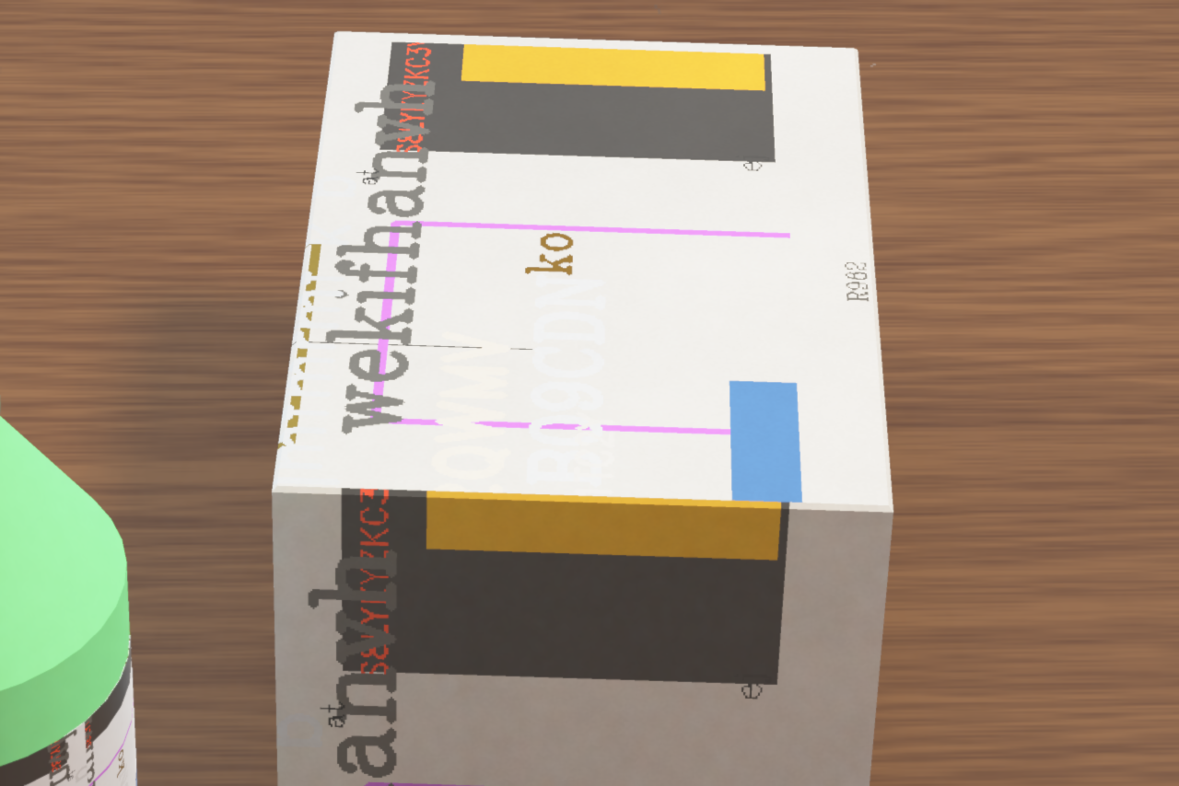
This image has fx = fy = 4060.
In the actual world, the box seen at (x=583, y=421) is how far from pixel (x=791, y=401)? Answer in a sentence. The distance separating the box seen at (x=583, y=421) and pixel (x=791, y=401) is roughly 0.036 m.
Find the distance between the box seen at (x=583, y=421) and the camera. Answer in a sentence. The distance between the camera and the box seen at (x=583, y=421) comes out to 0.688 m.
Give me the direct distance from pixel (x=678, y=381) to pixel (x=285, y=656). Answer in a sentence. The 3D distance between pixel (x=678, y=381) and pixel (x=285, y=656) comes to 0.082 m.
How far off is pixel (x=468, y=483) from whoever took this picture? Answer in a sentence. Pixel (x=468, y=483) lies at roughly 0.672 m from the camera.
